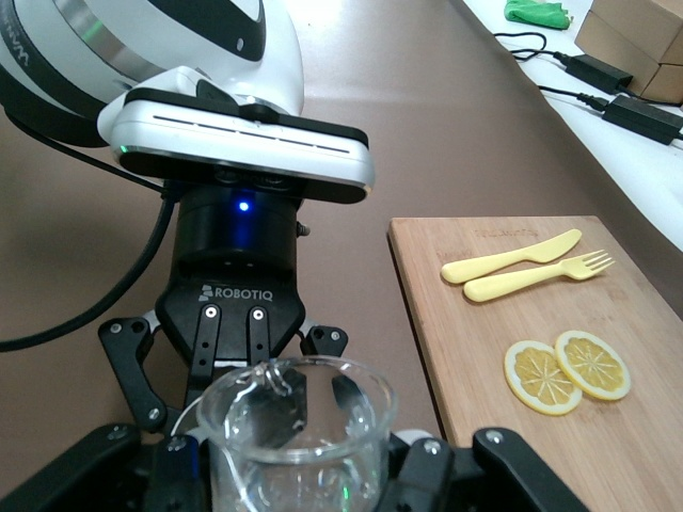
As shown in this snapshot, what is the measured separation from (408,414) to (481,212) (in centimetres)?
26.2

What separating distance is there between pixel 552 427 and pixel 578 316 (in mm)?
114

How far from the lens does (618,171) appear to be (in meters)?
0.575

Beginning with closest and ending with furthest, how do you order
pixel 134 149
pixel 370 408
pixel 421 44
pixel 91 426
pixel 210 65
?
pixel 370 408
pixel 134 149
pixel 210 65
pixel 91 426
pixel 421 44

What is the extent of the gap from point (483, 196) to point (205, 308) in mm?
380

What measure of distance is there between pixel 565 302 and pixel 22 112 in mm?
441

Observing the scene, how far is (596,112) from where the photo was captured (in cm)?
69.7

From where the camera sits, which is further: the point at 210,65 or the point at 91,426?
the point at 91,426

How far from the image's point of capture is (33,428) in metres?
0.275

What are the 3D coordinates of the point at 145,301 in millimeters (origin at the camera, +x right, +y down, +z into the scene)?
(-169, 37, 351)

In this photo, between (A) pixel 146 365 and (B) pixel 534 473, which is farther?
(A) pixel 146 365

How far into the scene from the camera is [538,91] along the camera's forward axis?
71.8 cm

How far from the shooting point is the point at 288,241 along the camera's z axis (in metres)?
0.240

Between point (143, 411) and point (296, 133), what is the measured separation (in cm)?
14.7

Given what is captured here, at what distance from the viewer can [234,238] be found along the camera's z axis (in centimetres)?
22.0

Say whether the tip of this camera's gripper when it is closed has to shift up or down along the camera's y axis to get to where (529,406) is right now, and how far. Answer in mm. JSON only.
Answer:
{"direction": "down", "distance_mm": 48}

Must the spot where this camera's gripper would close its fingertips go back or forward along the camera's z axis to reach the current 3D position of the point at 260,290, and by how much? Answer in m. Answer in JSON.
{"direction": "forward", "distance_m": 0.071}

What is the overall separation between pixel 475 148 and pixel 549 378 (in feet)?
1.157

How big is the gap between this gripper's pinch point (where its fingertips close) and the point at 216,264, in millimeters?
101

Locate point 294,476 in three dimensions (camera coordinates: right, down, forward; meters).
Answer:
(-0.013, 0.057, 0.107)

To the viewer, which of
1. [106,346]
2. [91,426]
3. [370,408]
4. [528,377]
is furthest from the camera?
[528,377]

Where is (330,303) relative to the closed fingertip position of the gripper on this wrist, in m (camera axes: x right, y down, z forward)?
(-0.001, -0.019, 0.204)

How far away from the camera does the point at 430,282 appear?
1.215 feet

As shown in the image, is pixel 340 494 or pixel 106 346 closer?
pixel 340 494

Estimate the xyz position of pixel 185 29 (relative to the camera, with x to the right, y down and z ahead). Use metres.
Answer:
(-0.089, -0.128, 0.228)

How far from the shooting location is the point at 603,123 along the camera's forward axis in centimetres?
67.3

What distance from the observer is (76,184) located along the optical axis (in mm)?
444
